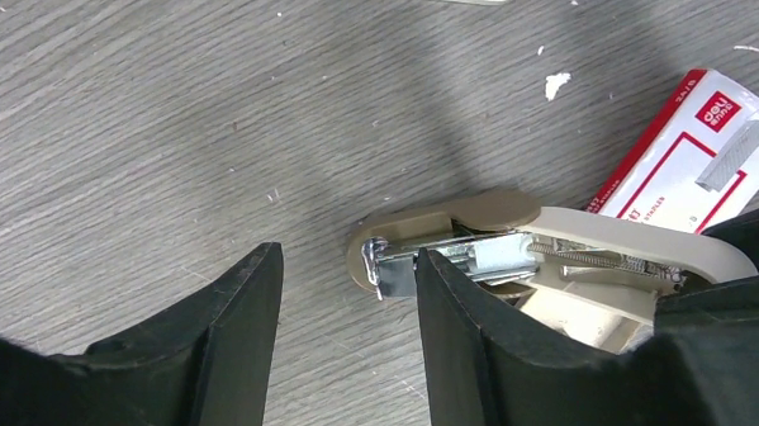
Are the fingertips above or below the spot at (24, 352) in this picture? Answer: above
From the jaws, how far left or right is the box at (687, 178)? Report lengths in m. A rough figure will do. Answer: 0.11 meters right
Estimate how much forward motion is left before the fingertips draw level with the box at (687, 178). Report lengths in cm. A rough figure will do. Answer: 3 centimeters
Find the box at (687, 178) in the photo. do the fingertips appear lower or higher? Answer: lower
